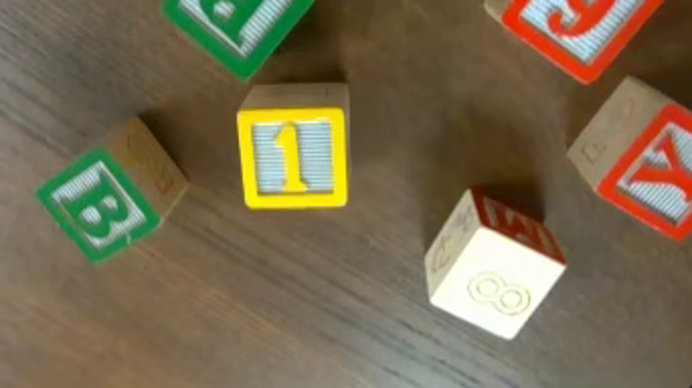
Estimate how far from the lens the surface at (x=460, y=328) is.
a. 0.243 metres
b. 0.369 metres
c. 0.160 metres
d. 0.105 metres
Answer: a. 0.243 metres
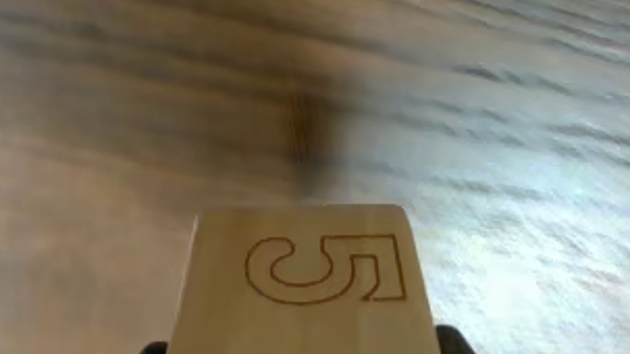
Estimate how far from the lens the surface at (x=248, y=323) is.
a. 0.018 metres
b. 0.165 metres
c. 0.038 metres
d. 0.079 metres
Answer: d. 0.079 metres
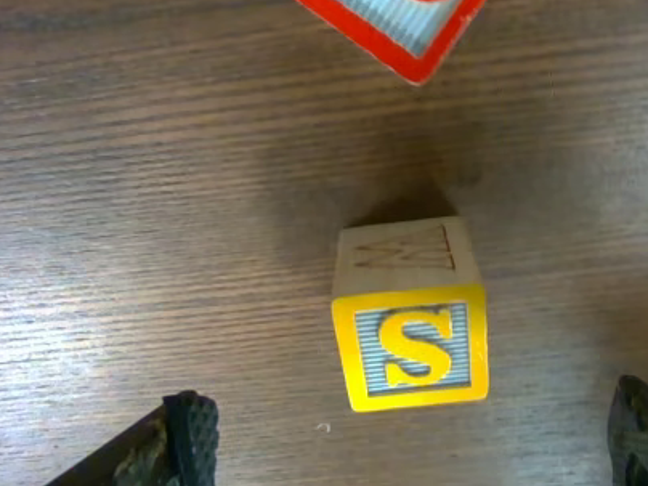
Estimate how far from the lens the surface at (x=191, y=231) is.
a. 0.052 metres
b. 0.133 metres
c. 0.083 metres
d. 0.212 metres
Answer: b. 0.133 metres
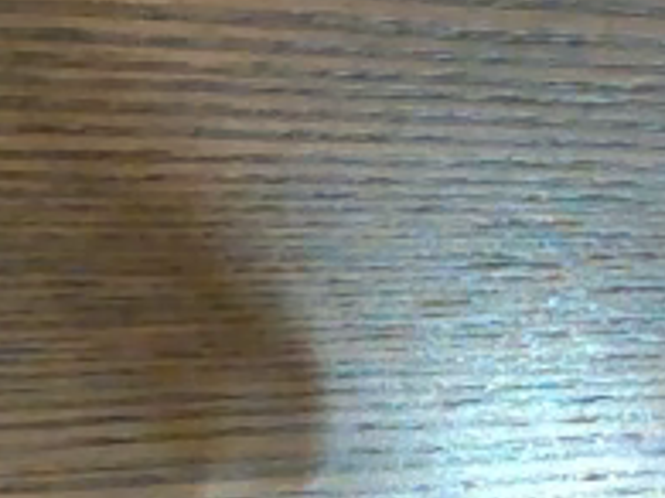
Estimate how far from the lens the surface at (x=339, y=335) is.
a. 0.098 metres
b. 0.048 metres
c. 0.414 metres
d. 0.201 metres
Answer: a. 0.098 metres
